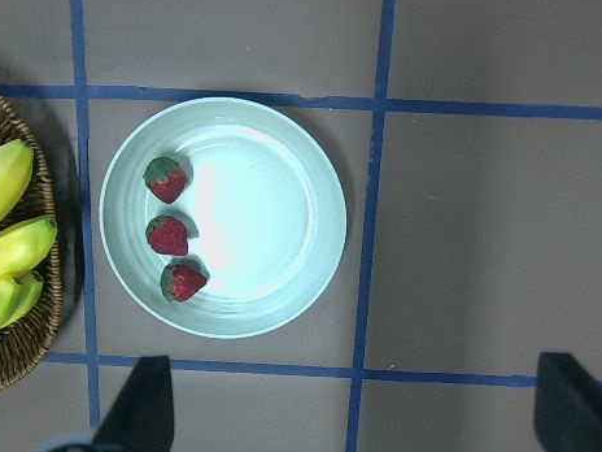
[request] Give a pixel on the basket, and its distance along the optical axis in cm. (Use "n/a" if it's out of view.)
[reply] (20, 353), 51.7 centimetres
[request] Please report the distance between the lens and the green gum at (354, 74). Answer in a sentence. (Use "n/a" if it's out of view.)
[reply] n/a
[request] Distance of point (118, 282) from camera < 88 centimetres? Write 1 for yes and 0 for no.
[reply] 1
